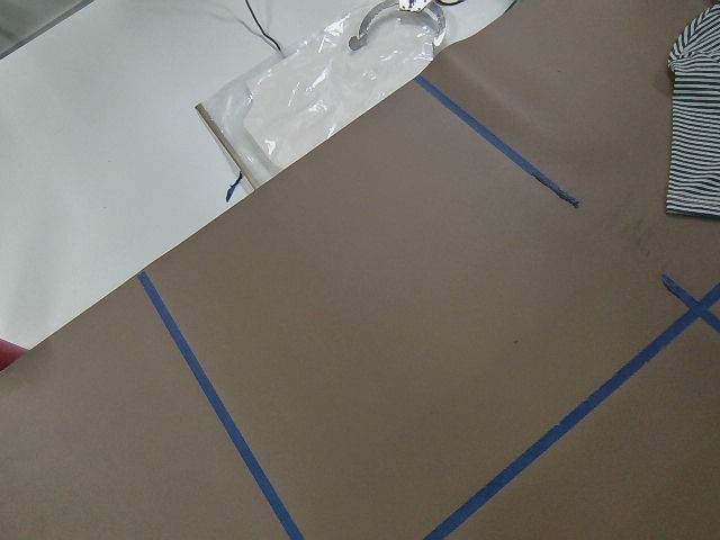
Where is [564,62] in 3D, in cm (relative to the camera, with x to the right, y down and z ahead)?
(23.9, -24.8, 61.4)

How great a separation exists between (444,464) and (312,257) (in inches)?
9.68

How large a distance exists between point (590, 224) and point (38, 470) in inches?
23.44

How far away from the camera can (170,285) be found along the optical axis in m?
0.575

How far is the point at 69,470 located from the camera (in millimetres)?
505

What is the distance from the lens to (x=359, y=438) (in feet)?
1.551

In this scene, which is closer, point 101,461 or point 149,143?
point 101,461

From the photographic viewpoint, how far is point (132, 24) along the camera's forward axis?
0.947 meters

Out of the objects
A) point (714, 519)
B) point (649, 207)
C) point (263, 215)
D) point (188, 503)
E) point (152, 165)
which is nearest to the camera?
point (714, 519)

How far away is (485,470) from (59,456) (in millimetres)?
408

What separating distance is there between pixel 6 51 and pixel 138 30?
0.286 m

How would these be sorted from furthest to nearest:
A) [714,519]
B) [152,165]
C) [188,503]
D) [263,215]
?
1. [152,165]
2. [263,215]
3. [188,503]
4. [714,519]

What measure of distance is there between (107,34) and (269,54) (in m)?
0.334

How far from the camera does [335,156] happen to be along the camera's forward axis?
2.006ft

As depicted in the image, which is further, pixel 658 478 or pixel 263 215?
pixel 263 215

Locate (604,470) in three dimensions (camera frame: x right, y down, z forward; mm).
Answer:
(200, 162, 428)

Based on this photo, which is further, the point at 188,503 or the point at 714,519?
the point at 188,503

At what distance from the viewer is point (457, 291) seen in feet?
1.692

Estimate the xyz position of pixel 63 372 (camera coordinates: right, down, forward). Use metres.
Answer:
(-0.313, 0.105, 0.551)

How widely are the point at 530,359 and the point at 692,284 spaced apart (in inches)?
6.52

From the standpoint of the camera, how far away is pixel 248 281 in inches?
22.07

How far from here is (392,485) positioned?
0.451m

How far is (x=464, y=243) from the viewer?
0.536 meters
